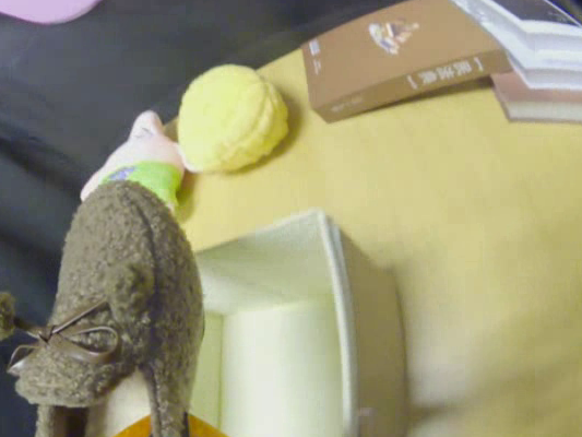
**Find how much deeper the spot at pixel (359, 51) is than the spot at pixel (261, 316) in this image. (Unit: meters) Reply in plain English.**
The depth gap between the spot at pixel (261, 316) and the farther spot at pixel (359, 51) is 0.07 metres.

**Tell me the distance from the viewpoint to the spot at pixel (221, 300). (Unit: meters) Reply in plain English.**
Measured from the camera, the spot at pixel (221, 300) is 0.33 metres away.

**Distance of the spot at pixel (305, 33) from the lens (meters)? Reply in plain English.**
In this image, the depth of the spot at pixel (305, 33) is roughly 0.68 metres.

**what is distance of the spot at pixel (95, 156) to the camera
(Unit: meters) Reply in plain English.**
The distance between the camera and the spot at pixel (95, 156) comes out to 0.86 metres.

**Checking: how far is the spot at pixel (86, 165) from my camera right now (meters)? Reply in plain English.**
The estimated depth of the spot at pixel (86, 165) from the camera is 0.88 metres.

